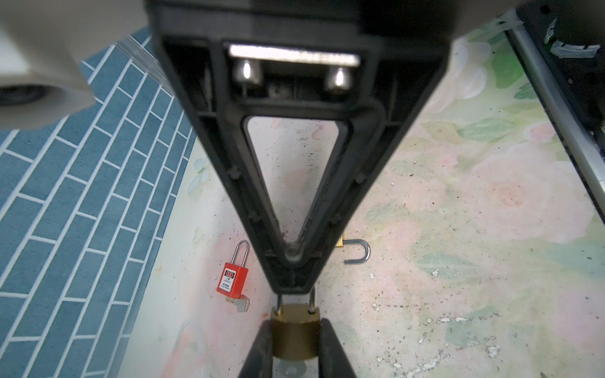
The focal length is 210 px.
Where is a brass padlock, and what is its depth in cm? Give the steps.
Pixel: (295, 318)
Opposite edges: (271, 326), (320, 322)
Apparent size = √((320 − 271)² + (326 − 322)²) = 49 px
Actual size ≈ 2.0 cm
Distance = focal length × actual size ÷ apparent size = 210 × 2.0 ÷ 49 = 8.6 cm
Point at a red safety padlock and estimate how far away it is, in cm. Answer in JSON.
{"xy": [234, 274], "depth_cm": 34.0}
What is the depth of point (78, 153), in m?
0.46
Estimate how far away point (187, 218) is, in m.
0.53
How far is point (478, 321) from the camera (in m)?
0.19
